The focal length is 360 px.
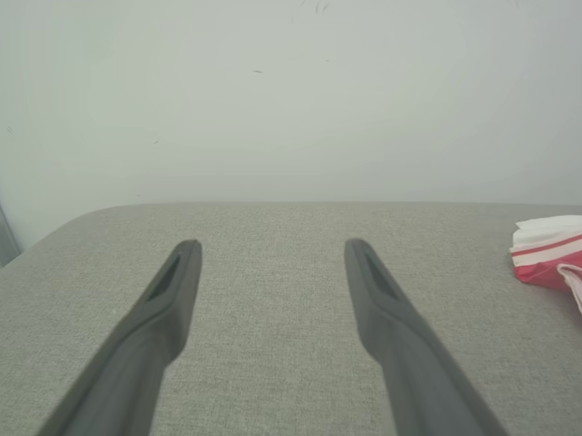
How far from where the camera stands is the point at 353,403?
225 millimetres

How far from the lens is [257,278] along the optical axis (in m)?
0.341

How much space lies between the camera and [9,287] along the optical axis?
1.209 ft

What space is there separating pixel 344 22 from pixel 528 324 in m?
0.509

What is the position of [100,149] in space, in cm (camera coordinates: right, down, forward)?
(-38.3, -13.8, 71.7)

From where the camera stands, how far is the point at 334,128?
65.6 cm

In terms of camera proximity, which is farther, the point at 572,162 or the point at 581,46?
the point at 572,162

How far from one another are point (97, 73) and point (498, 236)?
691 millimetres

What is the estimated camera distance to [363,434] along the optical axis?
0.208 meters

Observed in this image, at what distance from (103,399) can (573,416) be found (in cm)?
26.8

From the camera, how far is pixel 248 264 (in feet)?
1.191

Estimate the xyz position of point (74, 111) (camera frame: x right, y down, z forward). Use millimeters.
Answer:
(-419, -205, 685)

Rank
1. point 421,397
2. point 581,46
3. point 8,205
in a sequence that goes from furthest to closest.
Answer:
1. point 8,205
2. point 581,46
3. point 421,397

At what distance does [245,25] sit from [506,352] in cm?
58.2

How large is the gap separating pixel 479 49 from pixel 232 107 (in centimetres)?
42.2

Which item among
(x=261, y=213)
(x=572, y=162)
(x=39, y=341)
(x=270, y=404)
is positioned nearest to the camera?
(x=270, y=404)

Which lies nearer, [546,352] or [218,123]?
[546,352]

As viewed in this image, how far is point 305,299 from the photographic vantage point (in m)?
0.310

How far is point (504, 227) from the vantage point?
41.1cm

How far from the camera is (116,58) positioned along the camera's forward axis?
633mm

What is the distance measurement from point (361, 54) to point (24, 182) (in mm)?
747

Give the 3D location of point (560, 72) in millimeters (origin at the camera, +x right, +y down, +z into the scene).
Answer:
(440, -239, 582)

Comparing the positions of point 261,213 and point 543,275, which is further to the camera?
point 261,213
